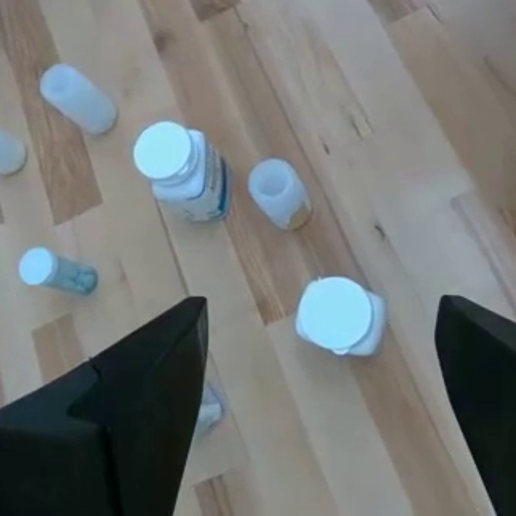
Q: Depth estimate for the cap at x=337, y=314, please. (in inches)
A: 11.0 inches.
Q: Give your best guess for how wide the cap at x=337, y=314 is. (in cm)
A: 4.0 centimetres.
